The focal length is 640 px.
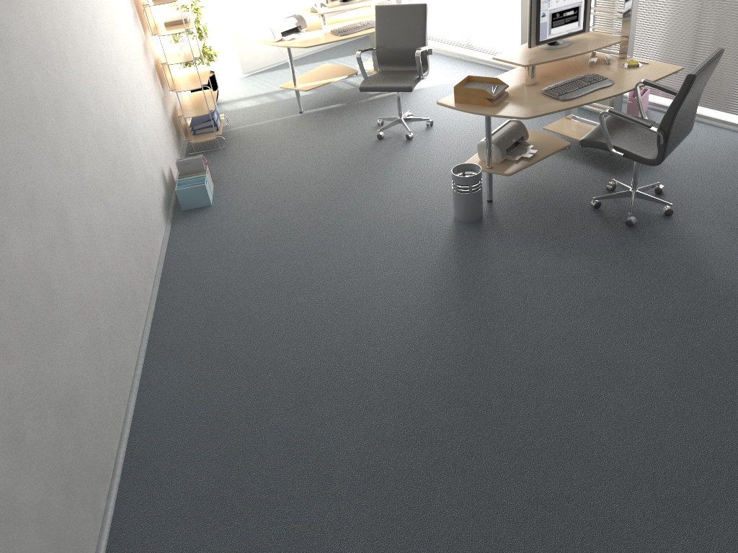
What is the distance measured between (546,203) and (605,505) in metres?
2.50

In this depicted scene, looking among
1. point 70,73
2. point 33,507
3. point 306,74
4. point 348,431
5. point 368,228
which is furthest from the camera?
point 306,74

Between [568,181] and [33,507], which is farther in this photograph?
[568,181]

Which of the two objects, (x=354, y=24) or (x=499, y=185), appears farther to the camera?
(x=354, y=24)

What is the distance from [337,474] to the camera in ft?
9.69

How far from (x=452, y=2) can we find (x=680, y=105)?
14.1 ft

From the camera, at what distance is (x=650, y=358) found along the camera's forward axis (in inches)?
129

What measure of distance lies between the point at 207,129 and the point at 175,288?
2.42m

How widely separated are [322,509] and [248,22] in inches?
257

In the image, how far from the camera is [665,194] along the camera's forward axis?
452 cm

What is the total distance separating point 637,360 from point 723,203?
174 cm

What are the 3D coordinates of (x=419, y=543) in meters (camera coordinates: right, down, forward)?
(0.21, 1.10, 2.62)

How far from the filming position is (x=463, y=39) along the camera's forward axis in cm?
742

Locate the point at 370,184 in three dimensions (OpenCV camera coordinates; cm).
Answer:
(1, -75, 522)

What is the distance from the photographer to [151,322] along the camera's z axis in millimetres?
4084

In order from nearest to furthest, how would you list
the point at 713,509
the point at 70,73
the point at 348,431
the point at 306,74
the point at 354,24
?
the point at 713,509, the point at 348,431, the point at 70,73, the point at 354,24, the point at 306,74

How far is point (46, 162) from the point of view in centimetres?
303

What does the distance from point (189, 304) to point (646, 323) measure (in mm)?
2779

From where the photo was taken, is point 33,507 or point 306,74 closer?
point 33,507

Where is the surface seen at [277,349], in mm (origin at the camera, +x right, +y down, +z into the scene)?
(-530, 425, 3713)

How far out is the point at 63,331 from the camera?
2.86 m

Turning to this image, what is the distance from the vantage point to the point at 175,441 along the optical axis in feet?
10.6

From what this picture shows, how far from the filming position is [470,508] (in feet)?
8.93
